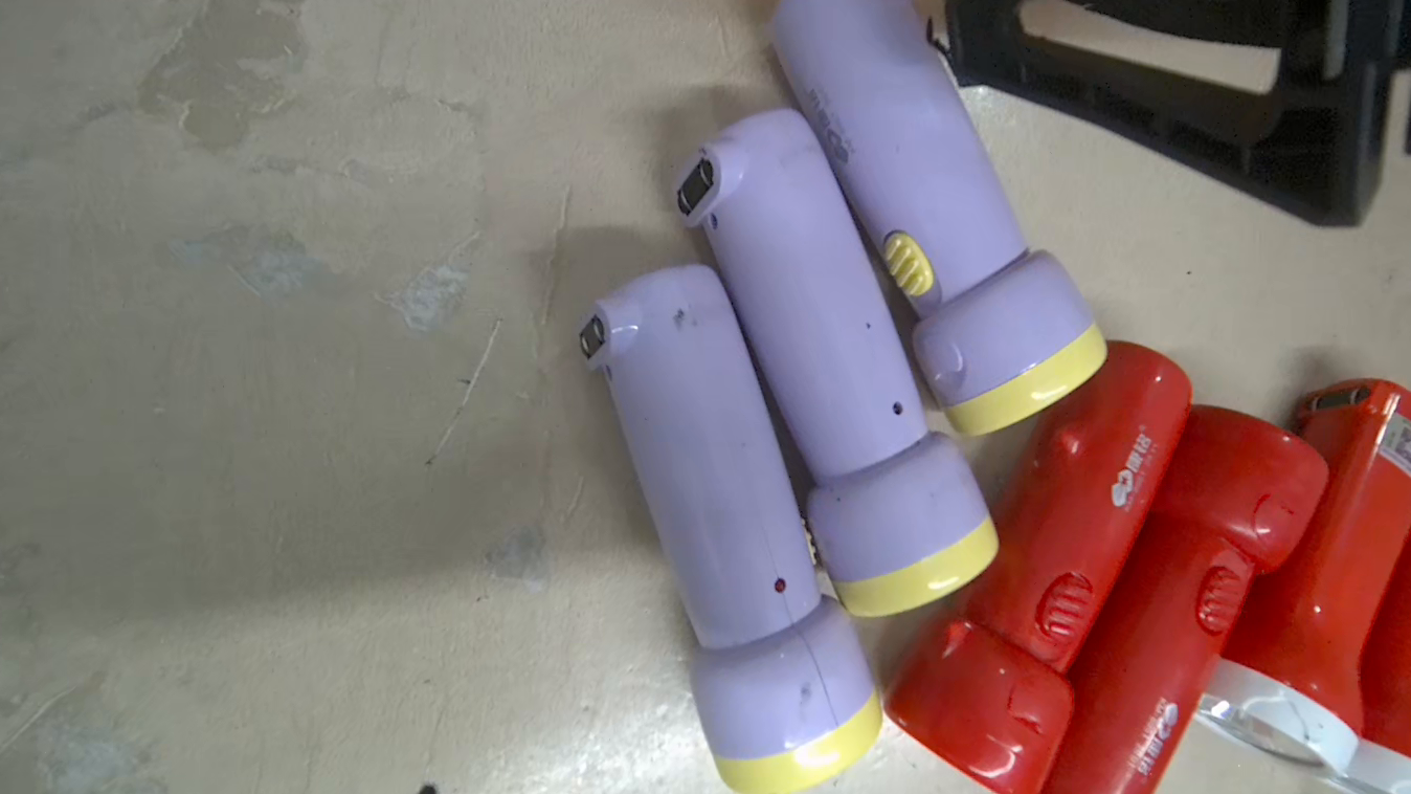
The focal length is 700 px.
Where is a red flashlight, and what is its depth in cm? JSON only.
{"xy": [982, 691], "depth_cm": 17.8}
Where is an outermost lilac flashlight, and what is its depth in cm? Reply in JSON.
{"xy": [1009, 343], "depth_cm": 17.8}
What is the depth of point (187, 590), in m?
0.172
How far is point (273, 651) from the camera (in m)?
0.176
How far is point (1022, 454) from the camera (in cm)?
22.3
